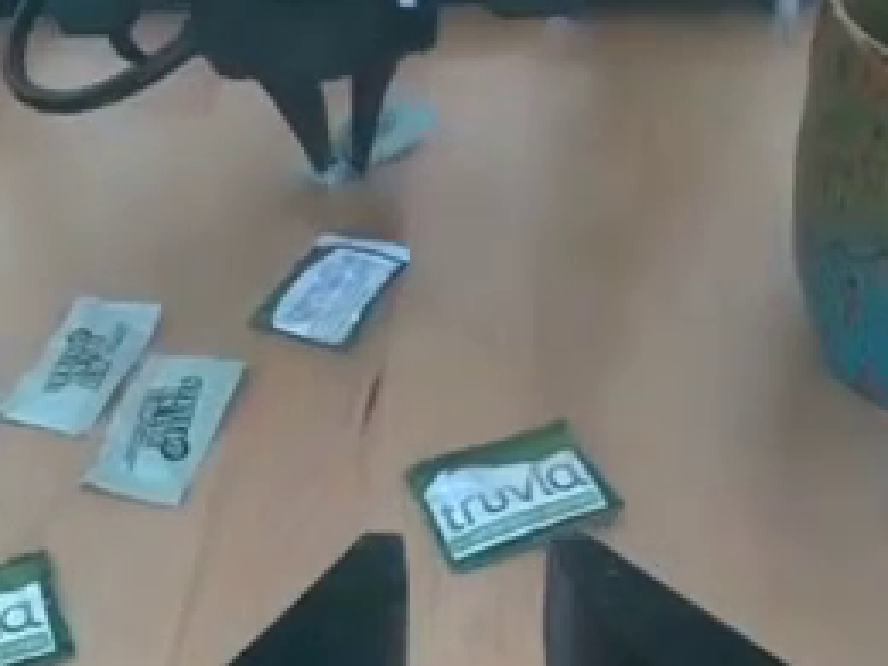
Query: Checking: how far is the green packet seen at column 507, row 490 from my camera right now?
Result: 313 mm.
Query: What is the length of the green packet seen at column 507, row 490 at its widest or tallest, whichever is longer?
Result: 49 mm.
